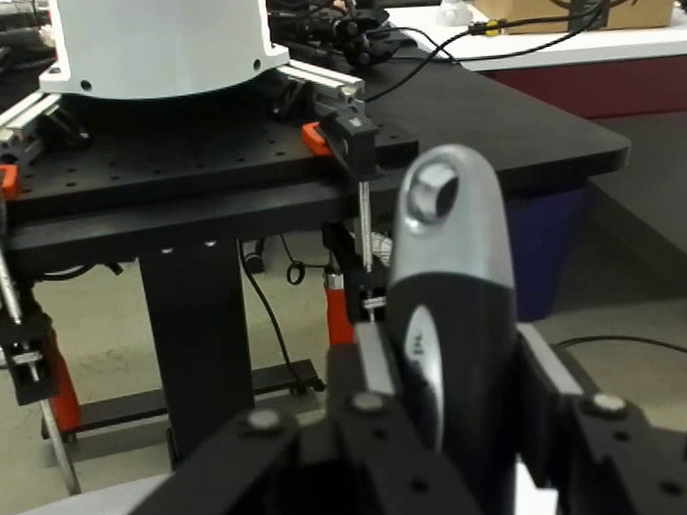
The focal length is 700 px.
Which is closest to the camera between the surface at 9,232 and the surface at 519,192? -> The surface at 9,232
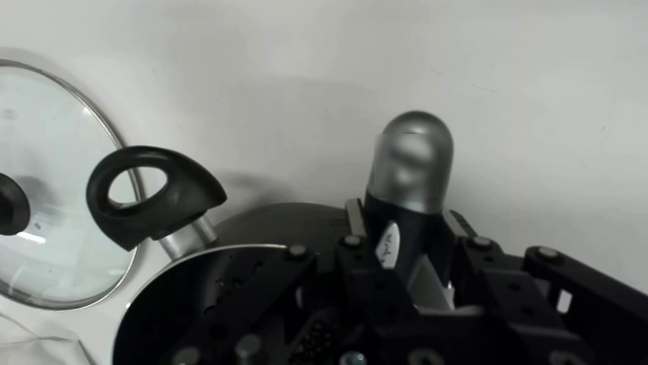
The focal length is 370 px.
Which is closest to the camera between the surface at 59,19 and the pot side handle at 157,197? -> The pot side handle at 157,197
